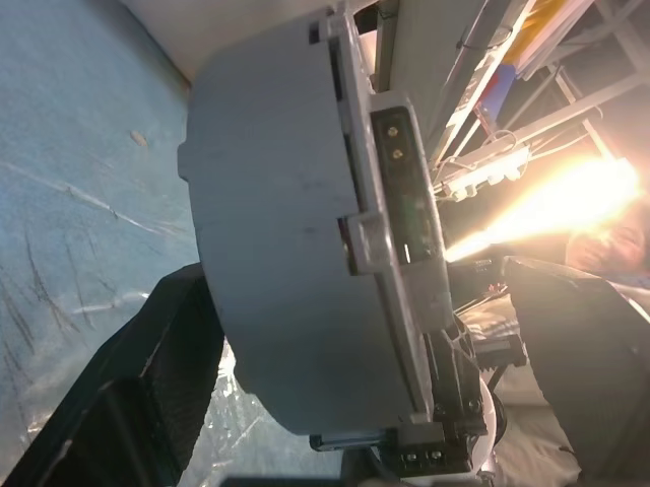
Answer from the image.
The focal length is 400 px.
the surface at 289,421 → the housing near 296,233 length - 4 centimetres
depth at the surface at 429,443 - 16 centimetres
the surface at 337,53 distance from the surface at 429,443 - 15 centimetres
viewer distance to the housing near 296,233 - 6 centimetres
